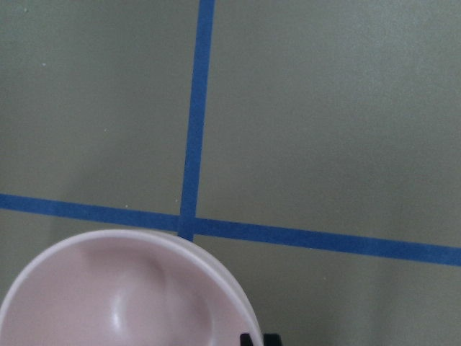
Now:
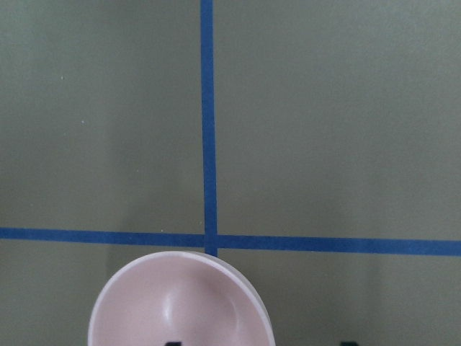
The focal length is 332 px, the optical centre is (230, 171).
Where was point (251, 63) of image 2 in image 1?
out of view
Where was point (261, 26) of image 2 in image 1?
out of view
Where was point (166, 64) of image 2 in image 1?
out of view
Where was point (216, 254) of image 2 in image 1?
[192, 240]
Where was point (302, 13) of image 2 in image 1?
out of view
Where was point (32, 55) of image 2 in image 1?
out of view
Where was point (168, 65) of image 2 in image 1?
out of view
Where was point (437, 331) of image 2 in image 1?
out of view
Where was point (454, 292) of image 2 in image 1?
out of view
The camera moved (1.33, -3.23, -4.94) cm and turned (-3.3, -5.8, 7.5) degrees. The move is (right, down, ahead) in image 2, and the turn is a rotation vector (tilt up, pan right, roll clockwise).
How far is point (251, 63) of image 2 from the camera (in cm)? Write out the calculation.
In image 1: out of view, so can't triangulate
Depth by eye ≈ 26.1 cm
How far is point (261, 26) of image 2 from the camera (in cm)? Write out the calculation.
In image 1: out of view, so can't triangulate
Depth by eye ≈ 25.9 cm
